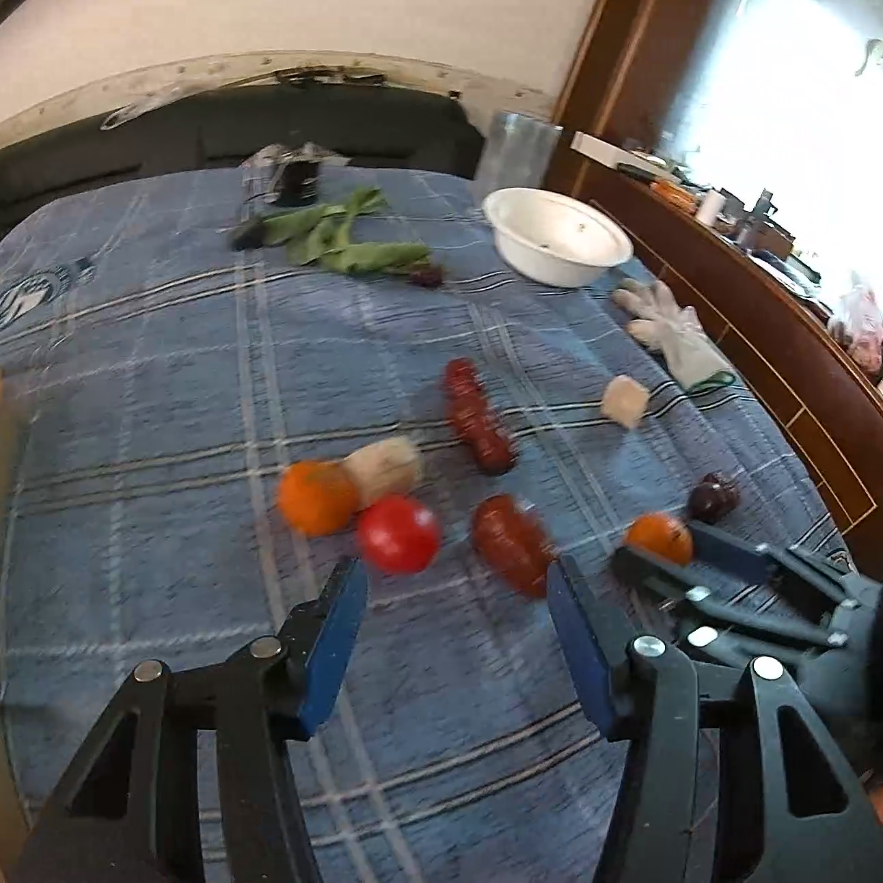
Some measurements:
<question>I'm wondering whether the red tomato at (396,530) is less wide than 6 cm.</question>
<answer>Yes</answer>
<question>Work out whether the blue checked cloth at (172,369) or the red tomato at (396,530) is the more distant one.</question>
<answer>The blue checked cloth</answer>
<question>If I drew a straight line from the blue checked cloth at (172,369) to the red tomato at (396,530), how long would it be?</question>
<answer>16 cm</answer>
